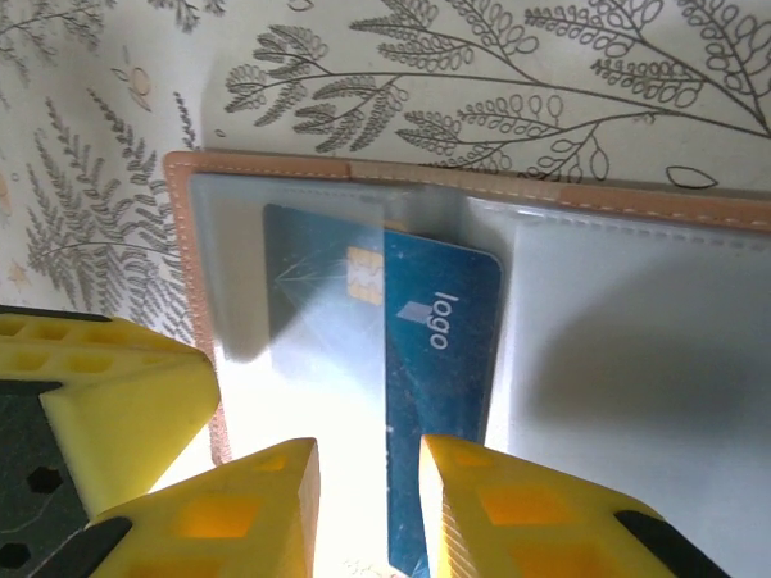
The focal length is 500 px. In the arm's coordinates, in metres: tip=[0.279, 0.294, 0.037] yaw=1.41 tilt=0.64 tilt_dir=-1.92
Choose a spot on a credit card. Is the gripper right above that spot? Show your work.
Credit card: at (441, 292)
Where the gripper would land: (411, 421)
Error right in the picture ≈ 0.006 m
Error up in the picture ≈ 0.030 m
Picture right, in the arm's axes = (cos(yaw), sin(yaw)) = (cos(1.41), sin(1.41)) = (0.160, 0.987)
Picture up, in the arm's axes = (-sin(yaw), cos(yaw)) = (-0.987, 0.160)
Move = error right × picture right + error up × picture up = 0.006 × (0.160, 0.987) + 0.030 × (-0.987, 0.160) = (-0.029, 0.011) m
New position = tip + move = (0.279, 0.294) + (-0.029, 0.011) = (0.250, 0.305) m
Distance to move = √((-0.029)² + 0.011²) = 0.031 m
Lined up (within 0.02 m)? 0.031 ≥ 0.02, so no
